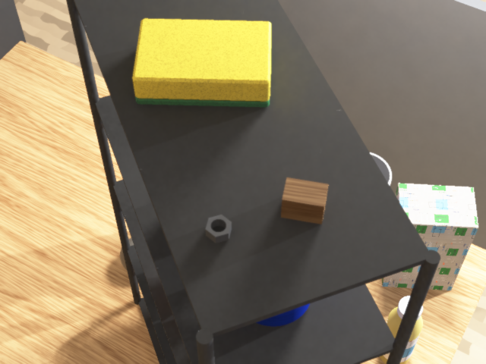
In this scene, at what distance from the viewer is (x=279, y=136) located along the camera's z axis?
610mm

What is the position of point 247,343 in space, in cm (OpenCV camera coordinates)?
(0.4, 13.2, 66.6)

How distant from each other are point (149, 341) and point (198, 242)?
0.617m

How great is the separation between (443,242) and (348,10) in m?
0.504

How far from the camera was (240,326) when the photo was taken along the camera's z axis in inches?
20.57

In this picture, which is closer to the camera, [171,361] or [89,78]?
[89,78]

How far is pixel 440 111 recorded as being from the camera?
4.819 feet

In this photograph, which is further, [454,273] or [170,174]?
[454,273]

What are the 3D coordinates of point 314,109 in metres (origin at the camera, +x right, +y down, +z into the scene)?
(0.055, -0.056, 0.626)

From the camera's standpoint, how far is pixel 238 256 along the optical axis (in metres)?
0.549

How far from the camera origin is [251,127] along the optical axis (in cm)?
61.5

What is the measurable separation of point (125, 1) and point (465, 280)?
719mm

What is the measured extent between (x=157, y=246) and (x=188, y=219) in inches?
6.36

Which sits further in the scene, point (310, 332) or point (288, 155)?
point (310, 332)

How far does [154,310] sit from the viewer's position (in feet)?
3.281

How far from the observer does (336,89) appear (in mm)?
1569

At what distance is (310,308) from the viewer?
2.247 feet
